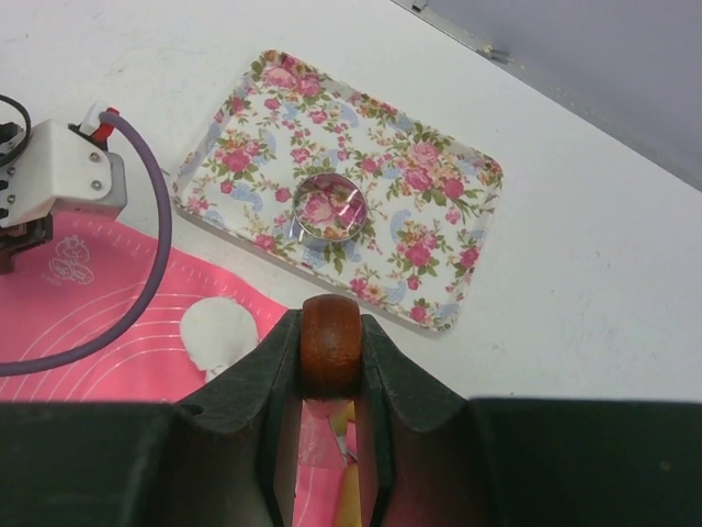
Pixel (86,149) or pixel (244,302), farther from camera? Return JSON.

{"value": "pixel (244,302)"}

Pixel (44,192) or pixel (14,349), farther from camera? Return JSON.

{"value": "pixel (14,349)"}

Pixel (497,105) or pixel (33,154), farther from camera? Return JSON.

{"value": "pixel (497,105)"}

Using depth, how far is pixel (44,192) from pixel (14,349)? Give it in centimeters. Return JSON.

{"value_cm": 17.3}

